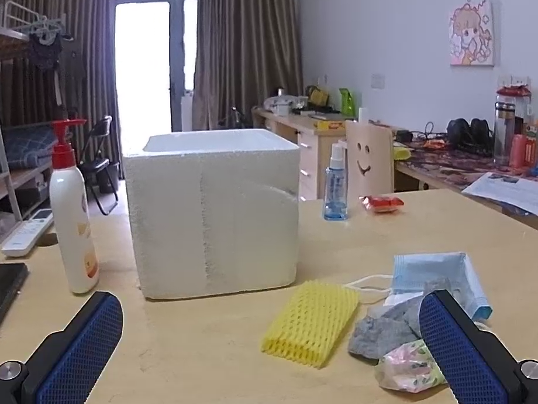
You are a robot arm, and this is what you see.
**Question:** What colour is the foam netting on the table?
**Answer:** The foam netting is yellow.

**Question:** Ranking the blue spray bottle at column 335, row 184 and the lotion pump bottle at column 71, row 214 by distance from the camera, which comes out farther?
**Answer:** the blue spray bottle

**Question:** Hey, which is nearer the camera, the red packet at column 380, row 202 or the white remote at column 28, row 231?
**Answer:** the white remote

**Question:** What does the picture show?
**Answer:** A robot gripper faces a wooden table holding a foam box, bottles, netting, a face mask and crumpled items, in a room with desks and curtains.

**Question:** What distance is the blue face mask at column 436, row 269 from the camera at?
**Answer:** 366 millimeters

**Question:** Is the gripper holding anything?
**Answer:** No, the gripper's jaws are open and empty.

